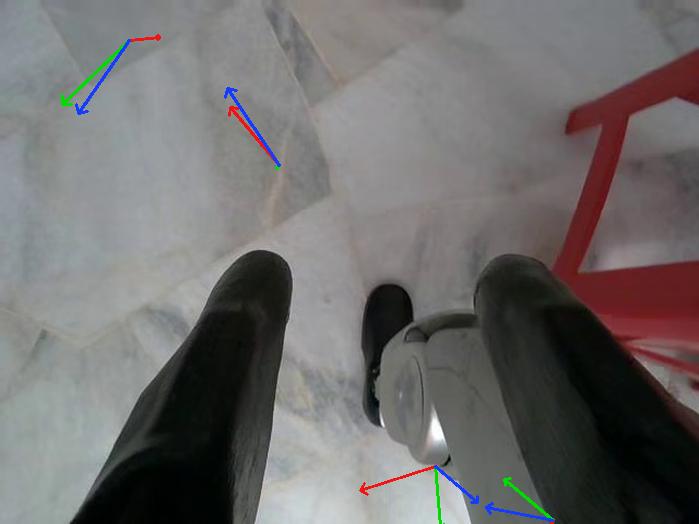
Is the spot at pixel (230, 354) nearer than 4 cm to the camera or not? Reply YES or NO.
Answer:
NO
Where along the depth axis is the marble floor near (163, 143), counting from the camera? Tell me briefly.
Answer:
The camera is 64.7 cm from the marble floor near (163, 143).
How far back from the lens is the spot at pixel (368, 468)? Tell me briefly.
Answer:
62.8 cm or so.
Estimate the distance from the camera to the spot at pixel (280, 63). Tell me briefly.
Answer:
Roughly 64.9 cm from the viewpoint.
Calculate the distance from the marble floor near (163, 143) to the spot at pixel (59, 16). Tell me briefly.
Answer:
Just about 25.8 cm.
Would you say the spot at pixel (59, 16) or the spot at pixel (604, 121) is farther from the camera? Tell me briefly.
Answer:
The spot at pixel (59, 16), by depth.
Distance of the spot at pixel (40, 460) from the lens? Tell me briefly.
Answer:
Roughly 63.4 cm.
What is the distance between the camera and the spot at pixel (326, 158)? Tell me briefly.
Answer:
Its depth is about 64.3 cm.
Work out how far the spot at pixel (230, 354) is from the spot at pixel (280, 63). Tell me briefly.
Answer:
Roughly 66.8 cm in a straight line.
